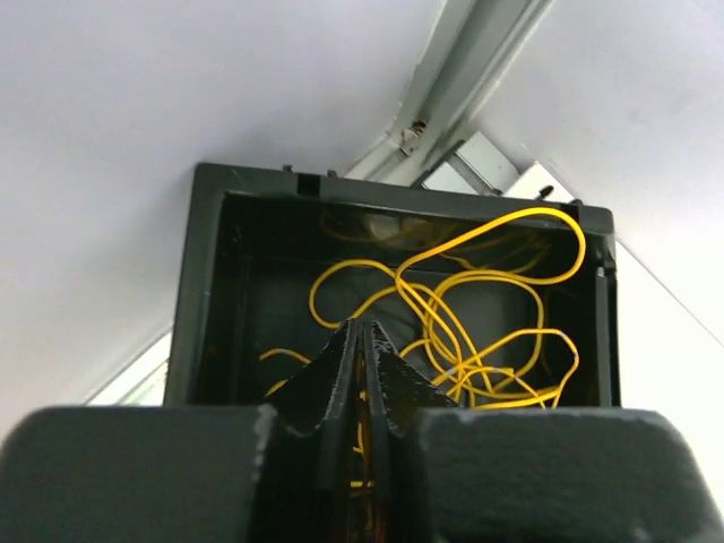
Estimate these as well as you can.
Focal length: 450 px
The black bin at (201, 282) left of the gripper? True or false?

true

